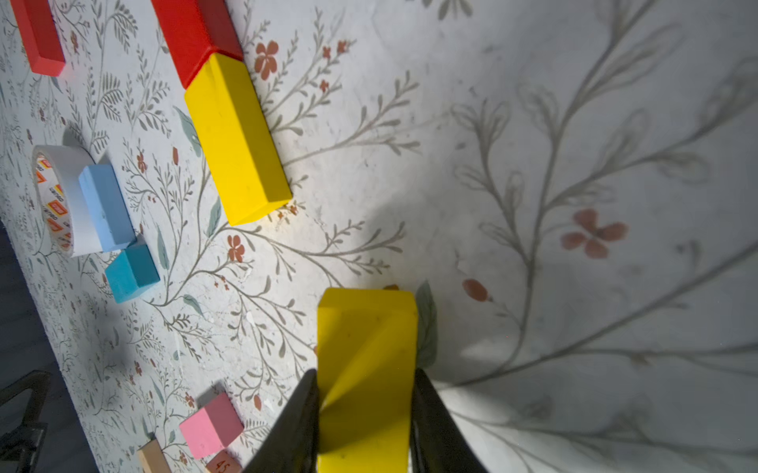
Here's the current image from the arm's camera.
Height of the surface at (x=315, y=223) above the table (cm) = 0
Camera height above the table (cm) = 9
